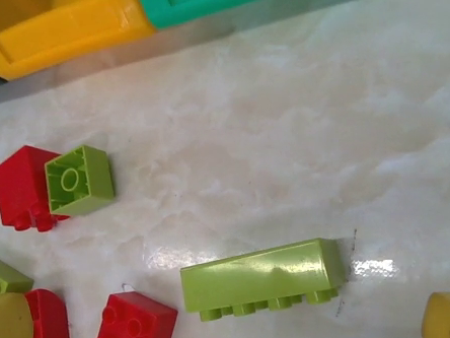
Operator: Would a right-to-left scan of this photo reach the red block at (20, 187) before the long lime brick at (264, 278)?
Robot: no
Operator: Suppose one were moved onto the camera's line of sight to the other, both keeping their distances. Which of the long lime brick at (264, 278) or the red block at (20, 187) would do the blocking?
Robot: the long lime brick
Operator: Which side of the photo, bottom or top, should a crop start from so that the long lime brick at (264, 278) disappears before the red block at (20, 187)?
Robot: bottom
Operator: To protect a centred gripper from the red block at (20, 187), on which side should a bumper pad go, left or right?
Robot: left
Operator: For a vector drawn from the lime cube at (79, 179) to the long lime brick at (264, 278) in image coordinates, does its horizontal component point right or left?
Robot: right
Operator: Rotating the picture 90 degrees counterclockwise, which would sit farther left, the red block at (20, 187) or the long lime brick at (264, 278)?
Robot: the red block
